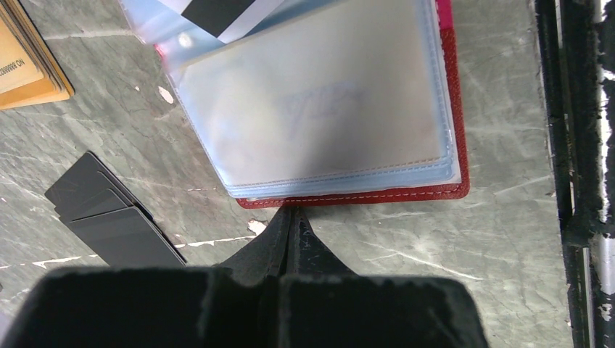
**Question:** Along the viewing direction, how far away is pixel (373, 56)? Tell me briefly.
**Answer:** The z-distance from the camera to pixel (373, 56) is 0.089 meters.

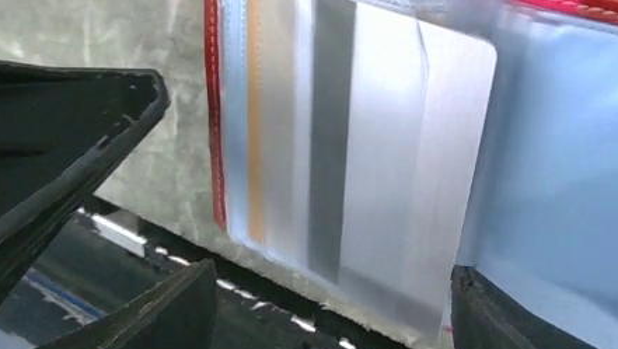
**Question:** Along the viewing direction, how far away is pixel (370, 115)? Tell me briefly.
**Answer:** The z-distance from the camera to pixel (370, 115) is 0.164 meters.

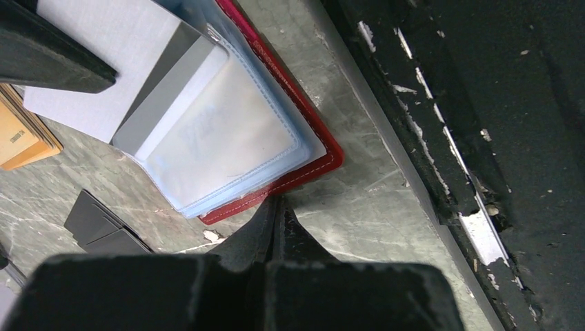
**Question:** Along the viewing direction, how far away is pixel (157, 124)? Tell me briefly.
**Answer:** The z-distance from the camera to pixel (157, 124) is 0.132 meters.

